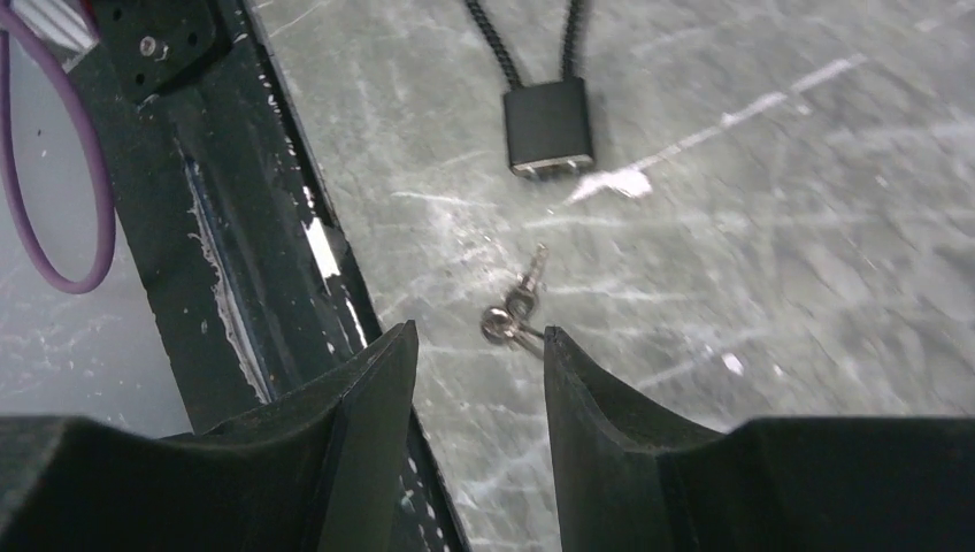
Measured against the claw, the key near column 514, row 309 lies right.
